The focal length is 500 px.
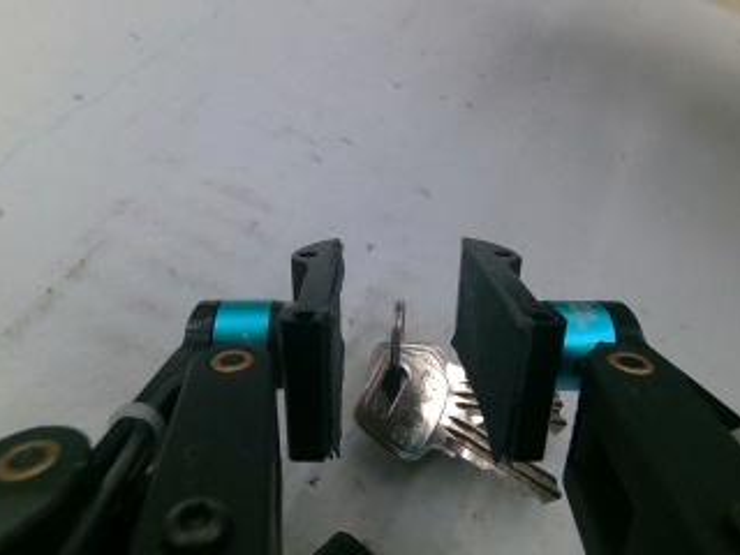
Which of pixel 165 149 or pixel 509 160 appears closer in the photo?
pixel 165 149

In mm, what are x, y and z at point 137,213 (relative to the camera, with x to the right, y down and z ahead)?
(-67, -19, 143)

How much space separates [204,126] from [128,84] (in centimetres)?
3.2

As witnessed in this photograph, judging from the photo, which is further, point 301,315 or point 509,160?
point 509,160

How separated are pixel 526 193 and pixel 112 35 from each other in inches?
6.51

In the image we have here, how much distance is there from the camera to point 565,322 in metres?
0.075

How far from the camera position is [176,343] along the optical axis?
0.409 ft

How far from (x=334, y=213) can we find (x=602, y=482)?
112 mm

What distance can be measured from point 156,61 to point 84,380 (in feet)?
0.407

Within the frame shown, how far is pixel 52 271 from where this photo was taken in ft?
0.416

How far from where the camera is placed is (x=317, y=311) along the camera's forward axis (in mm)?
77

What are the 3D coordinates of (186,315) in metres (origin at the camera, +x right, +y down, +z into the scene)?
(-0.048, 0.010, 0.129)

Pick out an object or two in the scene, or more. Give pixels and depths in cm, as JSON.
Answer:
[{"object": "keys", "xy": [410, 410], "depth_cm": 11.8}]

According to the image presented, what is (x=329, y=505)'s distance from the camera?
113mm

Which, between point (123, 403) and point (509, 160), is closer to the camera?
point (123, 403)

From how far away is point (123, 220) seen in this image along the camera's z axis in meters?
0.140

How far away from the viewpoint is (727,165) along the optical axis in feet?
0.768

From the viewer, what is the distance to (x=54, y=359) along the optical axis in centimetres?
11.5
